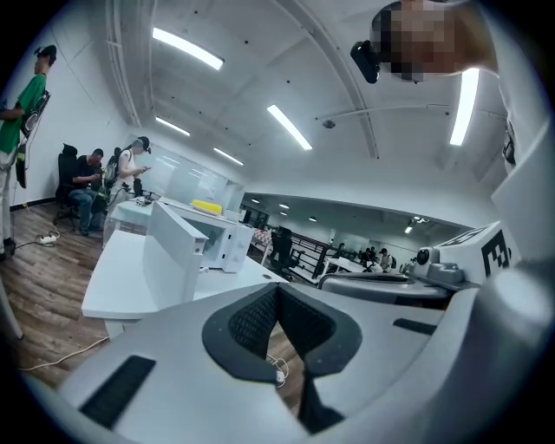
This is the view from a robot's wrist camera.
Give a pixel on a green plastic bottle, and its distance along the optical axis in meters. not in view
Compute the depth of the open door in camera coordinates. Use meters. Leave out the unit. 0.21
